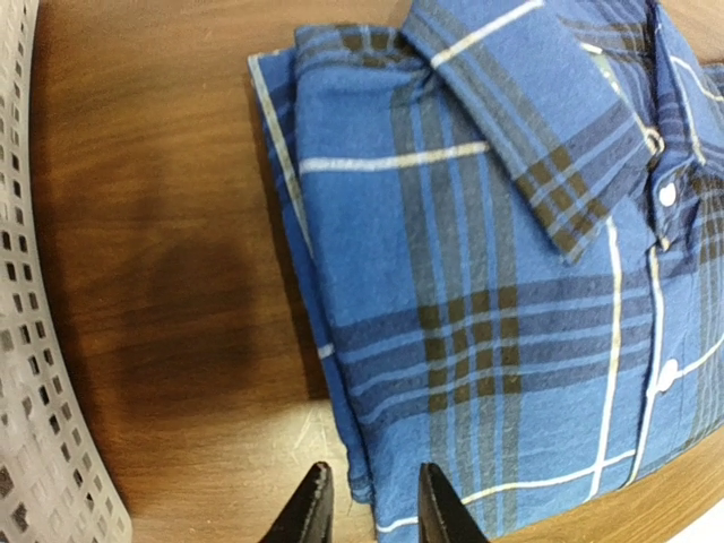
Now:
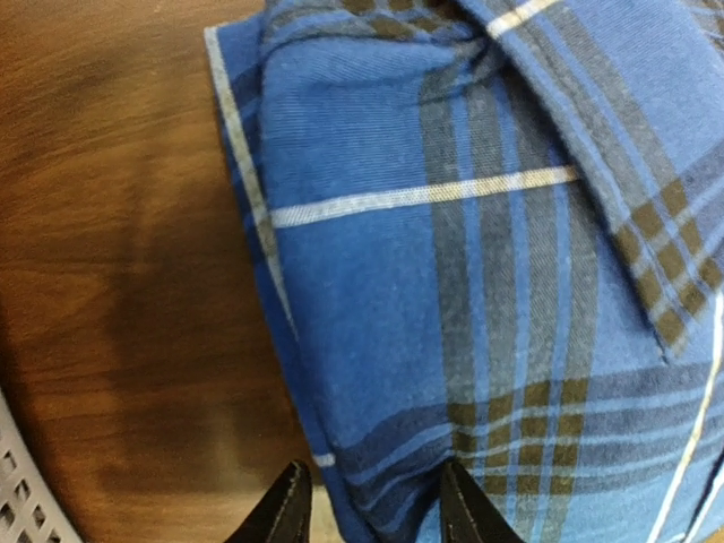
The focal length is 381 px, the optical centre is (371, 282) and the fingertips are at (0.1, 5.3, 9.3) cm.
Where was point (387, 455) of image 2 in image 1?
[372, 343]
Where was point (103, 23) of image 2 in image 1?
[162, 45]
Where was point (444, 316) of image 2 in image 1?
[409, 238]
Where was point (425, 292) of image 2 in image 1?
[397, 223]
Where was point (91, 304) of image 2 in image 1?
[145, 253]
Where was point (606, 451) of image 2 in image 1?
[542, 350]
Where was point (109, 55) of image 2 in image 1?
[166, 70]
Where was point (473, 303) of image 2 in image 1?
[429, 227]
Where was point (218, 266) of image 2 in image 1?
[250, 221]
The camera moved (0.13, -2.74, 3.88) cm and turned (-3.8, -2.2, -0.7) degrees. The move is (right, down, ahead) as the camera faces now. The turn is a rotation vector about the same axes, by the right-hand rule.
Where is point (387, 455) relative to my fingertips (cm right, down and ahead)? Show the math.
In image 1: (372, 343)
Lens distortion: too large to triangulate
Estimated depth ≈ 8.4 cm
Right of the camera ≈ 0.4 cm
Down from the camera ≈ 4.1 cm
From the fingertips = (right, down, depth) - fingertips = (0.4, 4.1, 8.4) - (0.1, 5.3, 9.3) = (0.3, -1.2, -0.9) cm
Between the fingers? maybe
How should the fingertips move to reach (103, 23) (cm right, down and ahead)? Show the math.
In image 1: (162, 45)
Lens distortion: too large to triangulate
Estimated depth ≈ 7.8 cm
Right of the camera ≈ -8.2 cm
Down from the camera ≈ -8.0 cm
From the fingertips = (right, down, depth) - fingertips = (-8.2, -8.0, 7.8) - (0.1, 5.3, 9.3) = (-8.3, -13.3, -1.5) cm
Between the fingers? no
